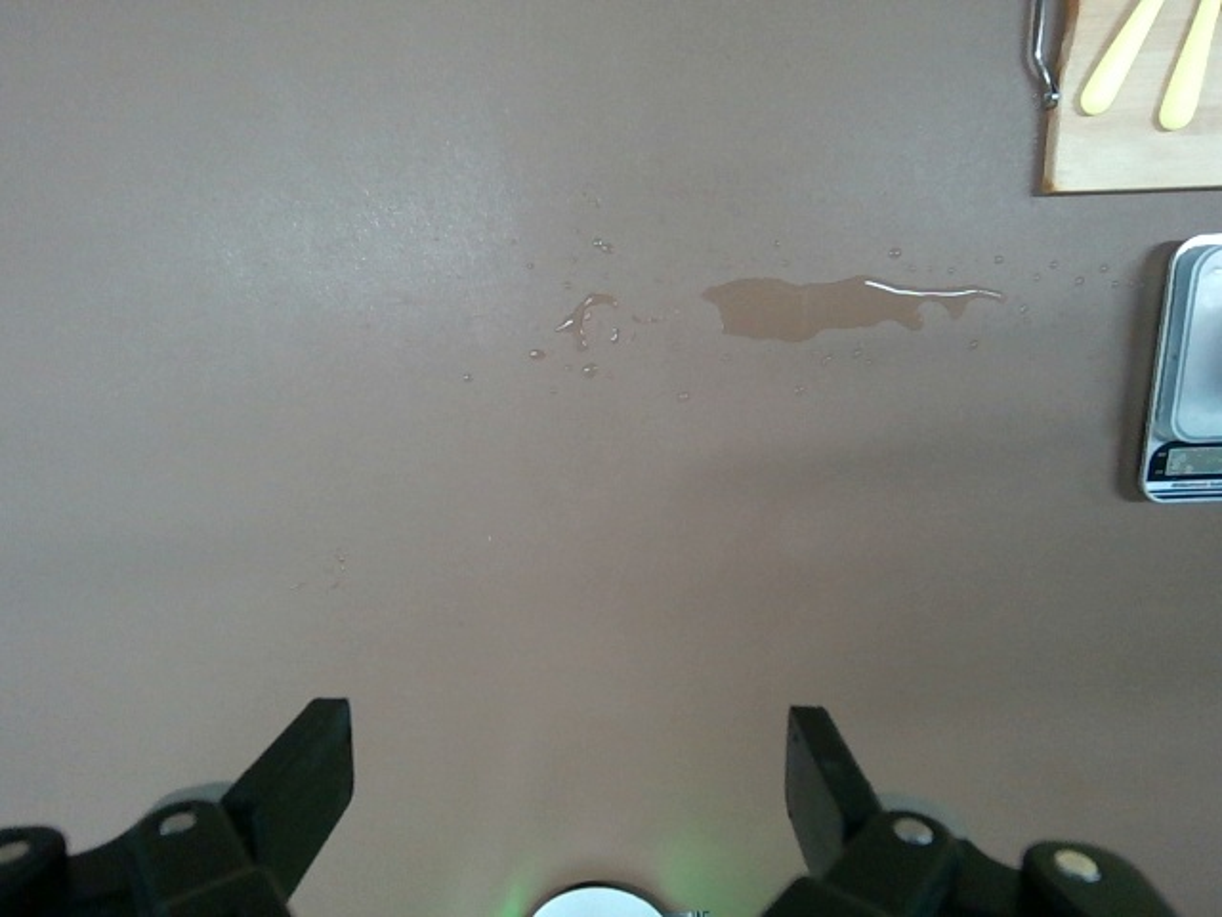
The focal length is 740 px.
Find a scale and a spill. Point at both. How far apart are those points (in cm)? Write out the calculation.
Scale: pixel (1180, 459), depth ≈ 57.1 cm
Spill: pixel (760, 306), depth ≈ 56.8 cm
Offset in the image plane ≈ 34.9 cm
Depth offset = 57.1 − 56.8 = 0.3 cm
Distance = √(offset in the image plane² + depth offset²) = √(34.9² + 0.3²) = 34.9 cm
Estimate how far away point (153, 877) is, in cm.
9.4
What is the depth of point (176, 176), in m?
0.546
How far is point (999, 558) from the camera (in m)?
0.618
